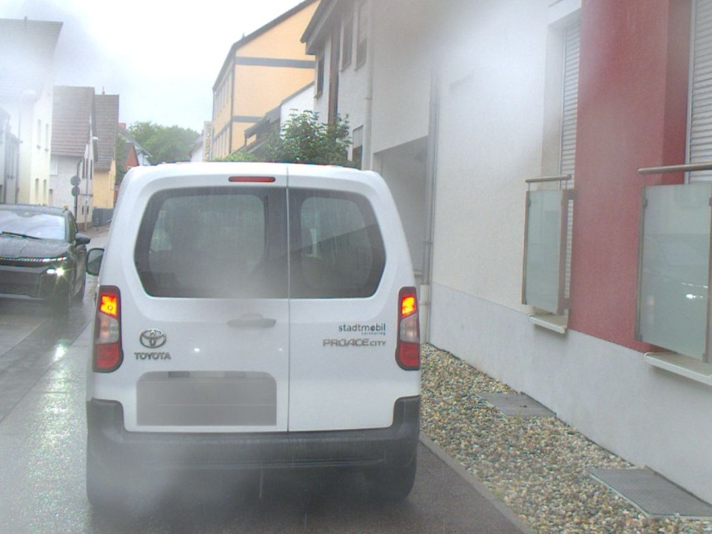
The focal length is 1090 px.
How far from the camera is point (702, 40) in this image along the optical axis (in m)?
6.88

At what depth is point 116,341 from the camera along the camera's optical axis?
5.43 meters

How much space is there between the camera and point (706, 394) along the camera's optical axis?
640cm

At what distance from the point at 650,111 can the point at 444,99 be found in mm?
6599

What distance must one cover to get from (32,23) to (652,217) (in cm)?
5642

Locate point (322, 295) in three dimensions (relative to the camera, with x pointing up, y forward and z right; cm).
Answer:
(-14, 554, -17)

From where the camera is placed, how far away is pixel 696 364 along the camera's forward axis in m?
6.48

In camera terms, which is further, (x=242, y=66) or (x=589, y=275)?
(x=242, y=66)

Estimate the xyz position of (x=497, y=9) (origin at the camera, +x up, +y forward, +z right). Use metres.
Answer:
(2.55, 11.29, 1.47)

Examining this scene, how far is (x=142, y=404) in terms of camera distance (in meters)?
5.40

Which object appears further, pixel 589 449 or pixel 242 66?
pixel 242 66

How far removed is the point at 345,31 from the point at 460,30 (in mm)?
12118

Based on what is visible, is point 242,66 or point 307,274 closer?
point 307,274

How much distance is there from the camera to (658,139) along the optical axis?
7131mm

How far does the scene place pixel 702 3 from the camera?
271 inches

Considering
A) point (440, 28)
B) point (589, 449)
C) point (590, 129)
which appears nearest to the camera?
point (589, 449)

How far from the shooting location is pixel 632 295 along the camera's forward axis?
747 cm

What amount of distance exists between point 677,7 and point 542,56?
2833mm

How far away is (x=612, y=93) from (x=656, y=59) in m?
0.82

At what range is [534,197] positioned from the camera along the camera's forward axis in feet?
30.9

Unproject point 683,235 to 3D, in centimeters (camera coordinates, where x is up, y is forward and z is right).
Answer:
(19, 692, 205)

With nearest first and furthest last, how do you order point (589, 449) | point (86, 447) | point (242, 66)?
point (86, 447), point (589, 449), point (242, 66)

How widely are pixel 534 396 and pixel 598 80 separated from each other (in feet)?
9.15
